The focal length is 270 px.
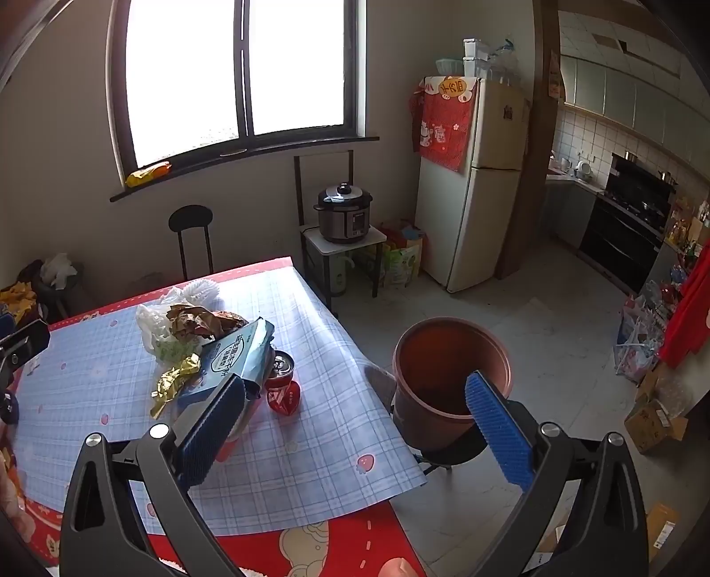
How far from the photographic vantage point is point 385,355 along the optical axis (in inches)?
55.49

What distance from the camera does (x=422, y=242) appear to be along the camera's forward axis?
1768mm

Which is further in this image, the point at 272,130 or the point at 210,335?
the point at 272,130

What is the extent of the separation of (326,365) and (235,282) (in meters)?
0.381

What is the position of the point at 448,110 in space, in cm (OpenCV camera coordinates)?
(53.0, -103.2, 120.8)

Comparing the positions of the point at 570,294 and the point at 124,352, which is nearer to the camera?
the point at 124,352

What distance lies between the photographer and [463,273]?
1.698m

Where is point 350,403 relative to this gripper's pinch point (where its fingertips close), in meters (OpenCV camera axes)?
(-0.005, 0.126, 0.262)

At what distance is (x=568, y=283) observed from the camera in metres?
1.921

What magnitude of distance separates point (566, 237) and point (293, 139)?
2.971 m

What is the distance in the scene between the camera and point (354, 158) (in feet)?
5.057

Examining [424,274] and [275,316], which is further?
[424,274]

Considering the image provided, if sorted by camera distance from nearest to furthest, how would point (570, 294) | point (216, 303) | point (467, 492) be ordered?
point (216, 303)
point (467, 492)
point (570, 294)

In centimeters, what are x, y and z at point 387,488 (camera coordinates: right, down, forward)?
(4.3, 24.6, 28.4)

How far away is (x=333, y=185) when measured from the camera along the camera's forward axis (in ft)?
5.218

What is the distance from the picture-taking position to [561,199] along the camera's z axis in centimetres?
221.4

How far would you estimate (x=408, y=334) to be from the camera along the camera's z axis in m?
0.577

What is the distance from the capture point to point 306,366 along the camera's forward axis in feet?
1.546

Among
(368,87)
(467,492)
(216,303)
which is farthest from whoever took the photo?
(368,87)

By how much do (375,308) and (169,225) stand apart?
50.11 inches

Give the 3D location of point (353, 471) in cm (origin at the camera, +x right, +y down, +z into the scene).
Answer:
(0.0, 24.1, 31.8)

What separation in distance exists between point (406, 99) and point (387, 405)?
1743mm

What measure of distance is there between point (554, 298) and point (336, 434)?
7.074 ft

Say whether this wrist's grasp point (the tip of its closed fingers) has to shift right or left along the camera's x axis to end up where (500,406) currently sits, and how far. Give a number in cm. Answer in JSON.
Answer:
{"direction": "right", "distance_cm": 5.1}

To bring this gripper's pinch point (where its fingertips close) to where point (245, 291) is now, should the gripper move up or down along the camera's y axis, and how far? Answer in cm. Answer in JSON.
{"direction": "up", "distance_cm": 4.5}

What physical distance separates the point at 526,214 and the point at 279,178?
167.7 centimetres

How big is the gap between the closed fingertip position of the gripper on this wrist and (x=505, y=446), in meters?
0.078
